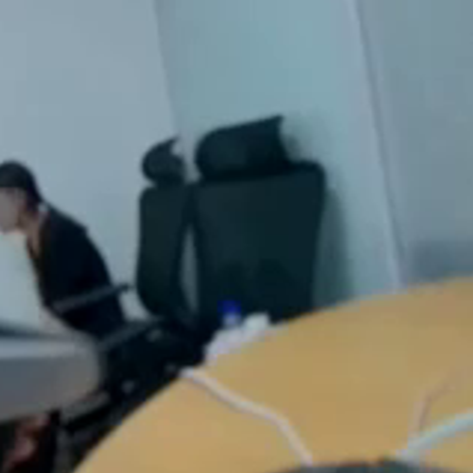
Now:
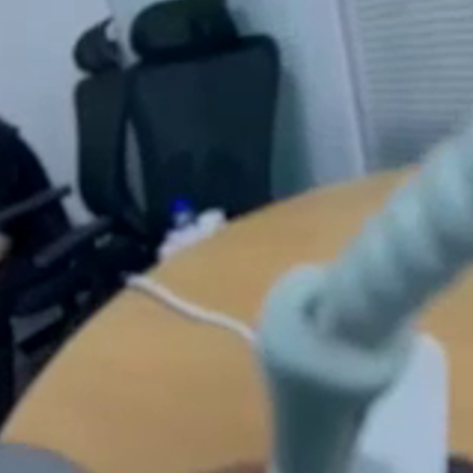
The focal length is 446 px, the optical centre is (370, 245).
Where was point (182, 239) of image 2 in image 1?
[229, 339]
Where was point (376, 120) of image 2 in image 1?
[411, 238]
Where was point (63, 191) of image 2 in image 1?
[122, 288]
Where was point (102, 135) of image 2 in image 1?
[162, 241]
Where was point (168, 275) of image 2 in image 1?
[216, 369]
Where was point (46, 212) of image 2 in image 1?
[104, 306]
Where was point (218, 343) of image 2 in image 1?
[259, 431]
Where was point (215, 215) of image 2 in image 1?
[261, 319]
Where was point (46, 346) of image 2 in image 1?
[89, 429]
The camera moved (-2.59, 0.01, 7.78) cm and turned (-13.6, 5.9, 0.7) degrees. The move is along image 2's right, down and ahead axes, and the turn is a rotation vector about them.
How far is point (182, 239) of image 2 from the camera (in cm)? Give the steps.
Same point in image 1: (229, 339)
Lens distortion: too large to triangulate
Depth by eye ≈ 108.7 cm
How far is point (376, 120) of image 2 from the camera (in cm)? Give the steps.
Same point in image 1: (411, 238)
Lens distortion: small
With the camera's turn undone = (411, 238) rotated by (13.6, -5.9, -0.7) degrees = (365, 130)
Shift in x = 365 - 376 = -11 px
Pixels from centre = 365 - 370 = -5 px
Depth = (focal length * move right - pixels from centre * move ahead) / shift = (446 * (-2.59) - (-5) * 7.78) / (-11) = (-1155.14 - (-38.9)) / (-11) = -1116.24 / (-11) = 101.5 cm
